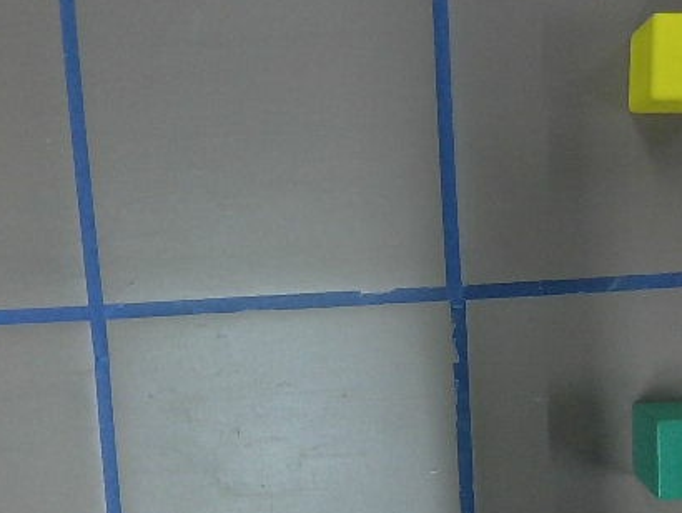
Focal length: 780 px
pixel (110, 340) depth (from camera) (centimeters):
52.6
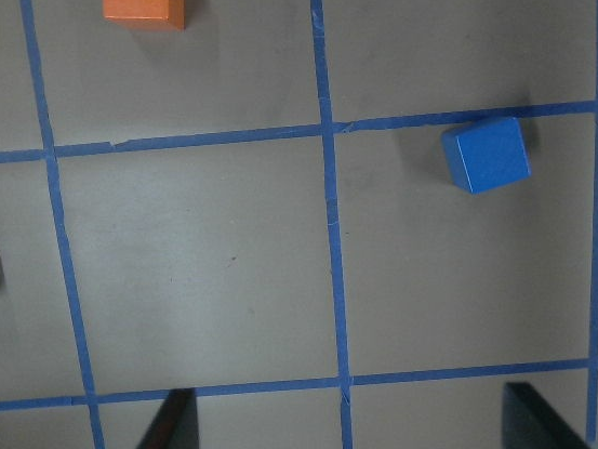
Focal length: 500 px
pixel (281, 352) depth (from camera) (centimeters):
47.6
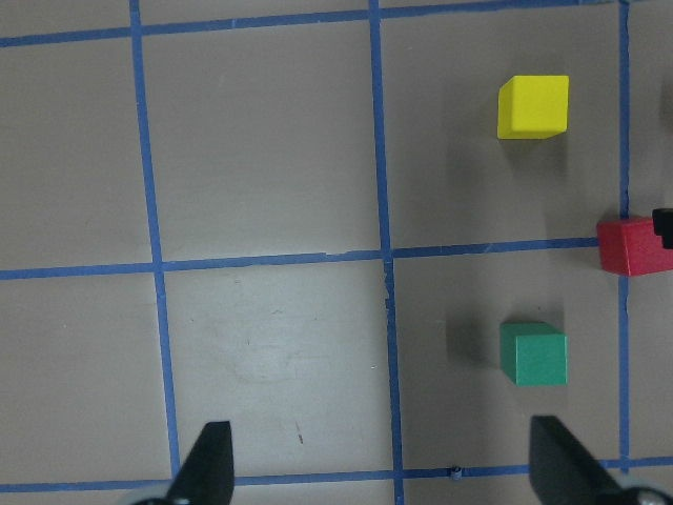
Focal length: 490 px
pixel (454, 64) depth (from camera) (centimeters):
47.7
